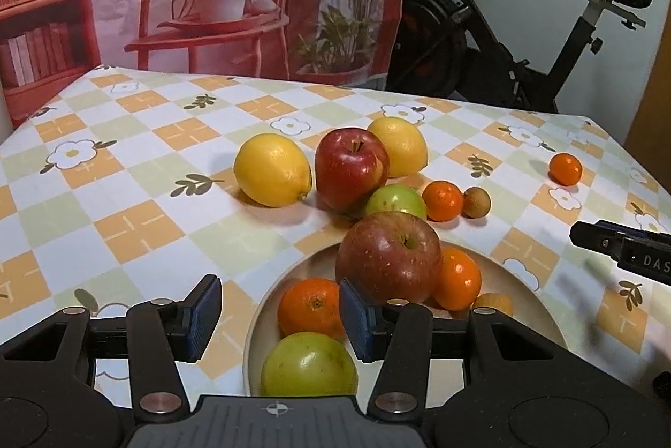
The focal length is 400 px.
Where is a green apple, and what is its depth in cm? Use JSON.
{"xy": [308, 363], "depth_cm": 16.7}
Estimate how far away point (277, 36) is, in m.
1.033
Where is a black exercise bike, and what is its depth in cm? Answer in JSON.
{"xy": [433, 61], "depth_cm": 134.4}
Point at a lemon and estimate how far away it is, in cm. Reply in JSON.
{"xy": [269, 168], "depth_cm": 29.9}
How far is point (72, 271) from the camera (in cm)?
25.5
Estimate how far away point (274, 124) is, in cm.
44.6
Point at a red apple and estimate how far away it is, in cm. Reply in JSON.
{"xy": [388, 252], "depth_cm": 20.9}
